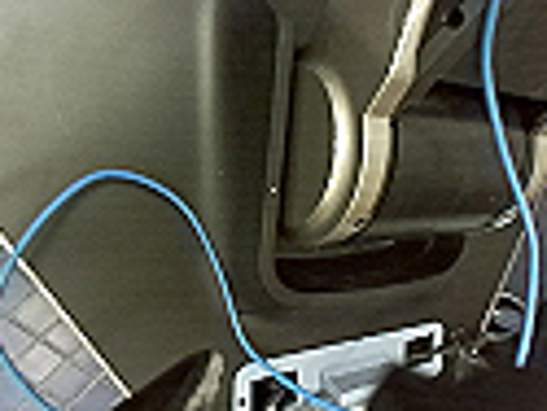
camera to the dark cylinder at <461, 155> distance pls
In centimeters, please. Roughly is fine. Spell it out.
twenty-three centimetres

how far between the point at <102, 32> and the curved metal bracket at <374, 142>
In centimeters, please. Roughly is fine. Spell it out.
sixteen centimetres

Tell me if the pale blue-grey connector block at <343, 360> is nearer to the camera than 55 centimetres.
yes

Can you tell me whether the point at <291, 365> or the point at <72, 111> is closer to the camera?
the point at <72, 111>

Estimate the distance from the camera to the curved metal bracket at <374, 142>. In centimeters, please. Roughly is fine. Spell it out.
twenty centimetres

Measure how far the dark cylinder at <461, 155> and the pale blue-grey connector block at <343, 360> are from each other. In centimeters, please. Roughly is fine. Spell it out.
nineteen centimetres

The point at <111, 203> or the point at <518, 120>: which one is nearer the camera?
the point at <111, 203>

